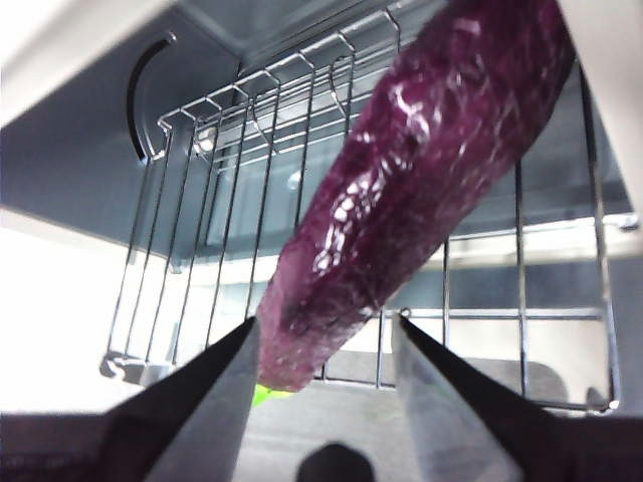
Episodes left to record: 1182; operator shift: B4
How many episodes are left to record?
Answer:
There are 1182 episodes left to record.
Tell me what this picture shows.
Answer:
A gripper is close to a long, shiny purple object that looks like an eggplant, with a metal wire rack behind it.
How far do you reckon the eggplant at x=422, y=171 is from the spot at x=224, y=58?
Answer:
Measured point to point, the eggplant at x=422, y=171 and the spot at x=224, y=58 are 10.9 inches apart.
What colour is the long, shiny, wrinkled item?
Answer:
Dark purple
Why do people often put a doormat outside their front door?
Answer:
It lets people wipe dirt off their shoes before going inside.
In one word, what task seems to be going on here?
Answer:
Grasping
